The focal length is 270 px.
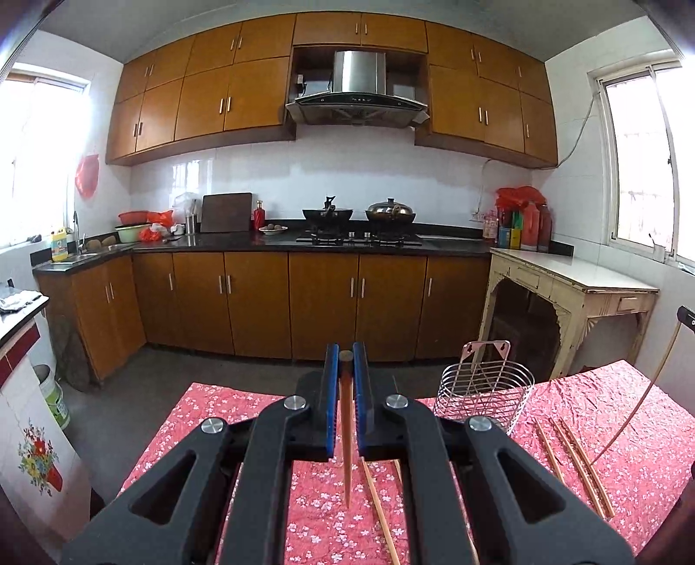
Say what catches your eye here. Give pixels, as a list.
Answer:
- silver wire basket [487, 391]
- floral pink desk [608, 413]

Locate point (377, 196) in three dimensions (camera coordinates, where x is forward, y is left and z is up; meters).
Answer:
(1.877, -0.220, 0.628)

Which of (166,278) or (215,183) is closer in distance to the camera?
(166,278)

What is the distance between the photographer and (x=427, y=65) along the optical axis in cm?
128.2

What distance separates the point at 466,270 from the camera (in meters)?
1.452

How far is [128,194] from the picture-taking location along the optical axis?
5.815 ft

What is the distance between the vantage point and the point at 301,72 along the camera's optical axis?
156.9 cm

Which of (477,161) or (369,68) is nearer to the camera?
(369,68)

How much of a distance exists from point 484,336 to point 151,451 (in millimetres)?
1647

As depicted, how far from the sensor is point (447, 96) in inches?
52.60

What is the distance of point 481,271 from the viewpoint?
57.20 inches

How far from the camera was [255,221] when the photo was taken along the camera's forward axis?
1.826 metres

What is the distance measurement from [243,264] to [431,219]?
137.0 cm

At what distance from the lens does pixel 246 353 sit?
1581mm

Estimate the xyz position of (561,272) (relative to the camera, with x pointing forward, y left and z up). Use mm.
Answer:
(821, -861, 39)

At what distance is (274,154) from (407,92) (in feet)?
3.723

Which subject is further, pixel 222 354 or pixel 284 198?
pixel 284 198

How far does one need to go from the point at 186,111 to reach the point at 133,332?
5.145 feet
